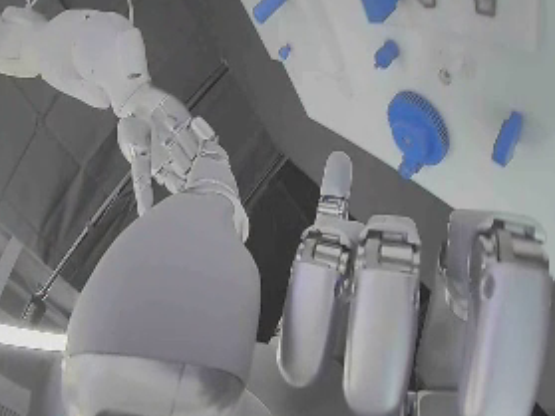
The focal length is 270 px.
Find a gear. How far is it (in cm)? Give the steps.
Position in the image: (414, 126)
Edge pixels: (408, 90), (427, 165)
Apparent size = sqrt((427 - 408)**2 + (165 - 90)**2) = 77 px
Actual size ~ 5.5 cm
Distance from the camera = focal length * actual size / apparent size = 270 * 5.5 / 77 = 19.3 cm
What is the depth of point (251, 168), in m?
1.330
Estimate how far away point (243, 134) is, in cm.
125.2
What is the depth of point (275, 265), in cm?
100.7
